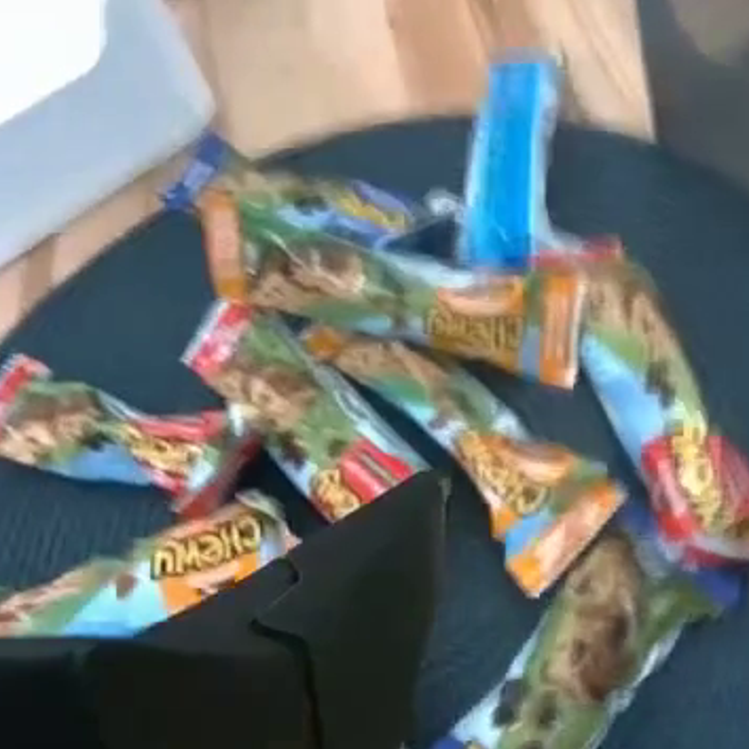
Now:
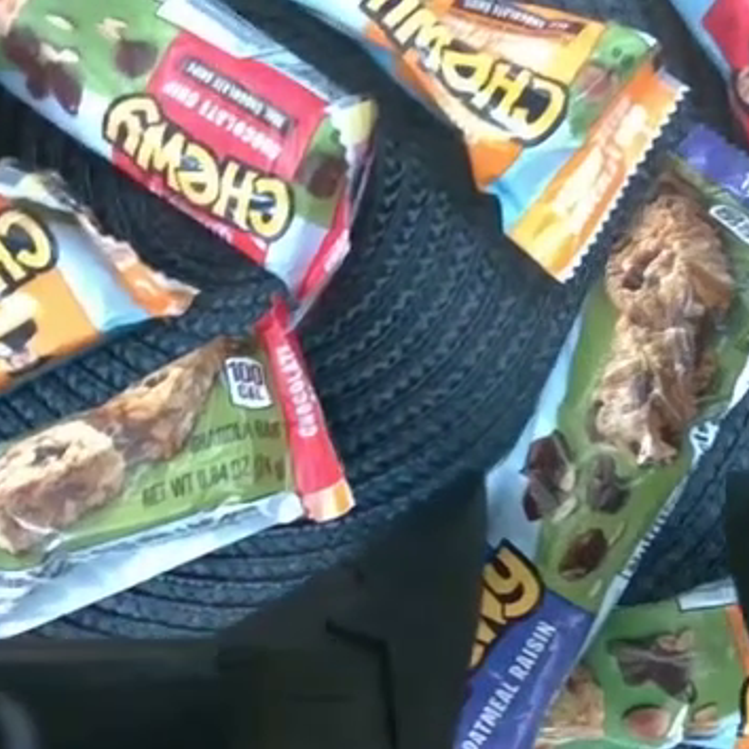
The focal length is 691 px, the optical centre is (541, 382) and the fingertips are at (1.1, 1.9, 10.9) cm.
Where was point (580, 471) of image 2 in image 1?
[531, 702]
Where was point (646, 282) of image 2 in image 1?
[589, 591]
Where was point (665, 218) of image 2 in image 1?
[605, 554]
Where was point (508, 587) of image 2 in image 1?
out of view
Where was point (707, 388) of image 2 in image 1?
[623, 664]
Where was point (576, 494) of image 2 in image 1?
[526, 716]
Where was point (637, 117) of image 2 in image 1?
[593, 510]
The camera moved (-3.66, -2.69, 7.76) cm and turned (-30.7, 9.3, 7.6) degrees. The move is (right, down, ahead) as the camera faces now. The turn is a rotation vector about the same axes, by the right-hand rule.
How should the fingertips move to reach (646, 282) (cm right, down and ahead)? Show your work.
Same point in image 1: (589, 591)
Lens distortion: small
Without the rotation = (589, 591) rotated by (30.7, -9.3, -7.6) degrees = (476, 211)
Disparity in x = 476 - 646 = -170 px
Pixels from centre = 476 - 541 = -65 px
Depth = (focal length * move right - pixels from centre * move ahead) / disparity = (691 * (-3.66) - (-65) * 7.76) / (-170) = (-2529.06 - (-504.4)) / (-170) = -2024.66 / (-170) = 11.9 cm
Right of the camera = (x - centre x) * depth / focal length = (646 - 541) * 11.9 / 691 = 1.8 cm
Down from the camera = (y - centre y) * depth / focal length = (282 - 382) * 11.9 / 691 = -1.7 cm
Offset = (right, down, depth) - fingertips = (1.8, -1.7, 11.9) - (1.1, 1.9, 10.9) = (0.7, -3.6, 1.0) cm
Between the fingers? no
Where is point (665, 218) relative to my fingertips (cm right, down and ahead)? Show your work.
Same point in image 1: (605, 554)
Lens distortion: small
Without the rotation = (605, 554) rotated by (30.7, -9.3, -7.6) degrees = (487, 172)
Disparity in x = 487 - 665 = -178 px
Pixels from centre = 487 - 541 = -54 px
Depth = (focal length * move right - pixels from centre * move ahead) / disparity = (691 * (-3.66) - (-54) * 7.76) / (-178) = (-2529.06 - (-419.04)) / (-178) = -2110.02 / (-178) = 11.9 cm
Right of the camera = (x - centre x) * depth / focal length = (665 - 541) * 11.9 / 691 = 2.1 cm
Down from the camera = (y - centre y) * depth / focal length = (218 - 382) * 11.9 / 691 = -2.8 cm
Offset = (right, down, depth) - fingertips = (2.1, -2.8, 11.9) - (1.1, 1.9, 10.9) = (1.0, -4.7, 1.0) cm
Between the fingers? no
